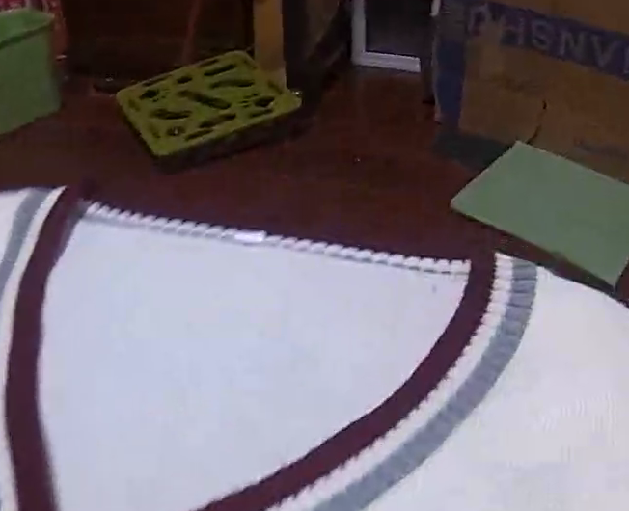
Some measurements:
measured depth of the point at (555,476):
19.4 cm.
measured depth of the white V-neck sweater vest at (525,463):
19.8 cm.
measured depth of the point at (21,468):
19.2 cm.
measured depth of the point at (565,218):
118.7 cm.
measured depth of the point at (295,217):
119.5 cm.
measured depth of the point at (498,92):
135.9 cm.
